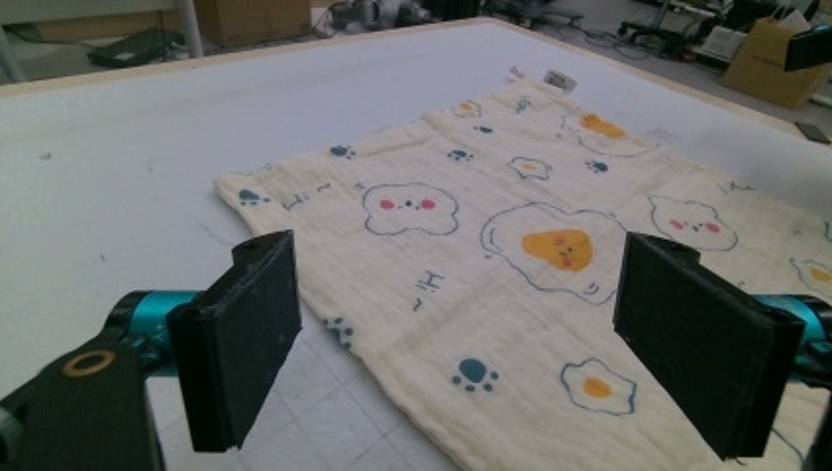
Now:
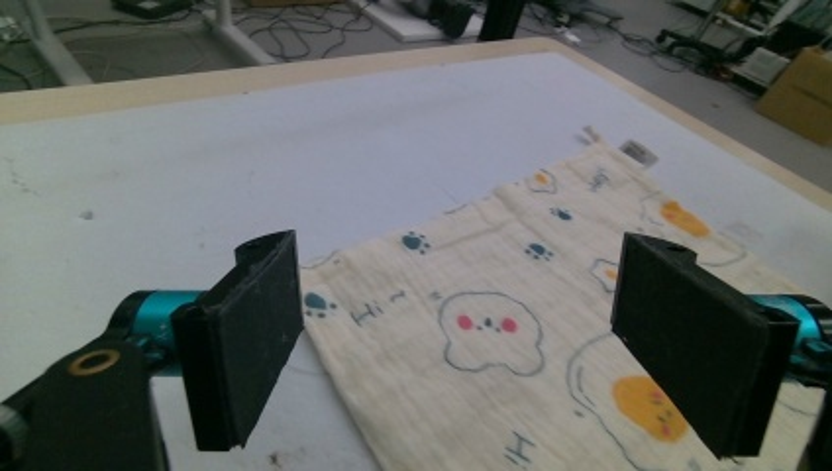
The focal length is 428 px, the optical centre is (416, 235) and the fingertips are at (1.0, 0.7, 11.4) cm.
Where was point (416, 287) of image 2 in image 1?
[342, 181]
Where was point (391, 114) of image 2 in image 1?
[328, 73]
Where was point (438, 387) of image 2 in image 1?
[358, 245]
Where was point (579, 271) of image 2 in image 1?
[498, 166]
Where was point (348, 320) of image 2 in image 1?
[279, 207]
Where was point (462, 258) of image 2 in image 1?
[386, 162]
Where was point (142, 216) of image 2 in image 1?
[96, 154]
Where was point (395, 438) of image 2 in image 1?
[315, 277]
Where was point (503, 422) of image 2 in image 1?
[417, 265]
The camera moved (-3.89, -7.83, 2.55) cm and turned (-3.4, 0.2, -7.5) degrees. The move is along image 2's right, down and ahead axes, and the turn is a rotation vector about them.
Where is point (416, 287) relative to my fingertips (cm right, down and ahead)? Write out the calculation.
Same point in image 1: (342, 181)
Lens distortion: small
Without the rotation = (342, 181) rotated by (3.4, -0.2, 7.5) degrees = (349, 146)
Shift in y = 146 - 287 = -141 px
Pixels from centre = 146 - 235 = -89 px
Depth = (focal length * move down - pixels from centre * move ahead) / shift = (428 * (-7.83) - (-89) * 2.55) / (-141) = (-3351.24 - (-226.95)) / (-141) = -3124.29 / (-141) = 22.2 cm
Right of the camera = (x - centre x) * depth / focal length = (416 - 416) * 22.2 / 428 = 0.0 cm
Down from the camera = (y - centre y) * depth / focal length = (287 - 235) * 22.2 / 428 = 2.7 cm
From the fingertips = (right, down, depth) - fingertips = (0.0, 2.7, 22.2) - (1.0, 0.7, 11.4) = (-1.0, 2.0, 10.8) cm
Would the fingertips close on that exact spot? no
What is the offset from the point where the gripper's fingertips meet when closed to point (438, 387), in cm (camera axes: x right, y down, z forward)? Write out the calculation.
Same point in image 1: (358, 245)
Lens distortion: small
Without the rotation = (358, 245) rotated by (3.4, -0.2, 7.5) degrees = (357, 212)
Shift in y = 212 - 387 = -175 px
Pixels from centre = 212 - 235 = -23 px
Depth = (focal length * move down - pixels from centre * move ahead) / shift = (428 * (-7.83) - (-23) * 2.55) / (-175) = (-3351.24 - (-58.65)) / (-175) = -3292.59 / (-175) = 18.8 cm
Right of the camera = (x - centre x) * depth / focal length = (438 - 416) * 18.8 / 428 = 1.0 cm
Down from the camera = (y - centre y) * depth / focal length = (387 - 235) * 18.8 / 428 = 6.7 cm
From the fingertips = (right, down, depth) - fingertips = (1.0, 6.7, 18.8) - (1.0, 0.7, 11.4) = (0.0, 6.0, 7.4) cm
Would the fingertips close on that exact spot? no
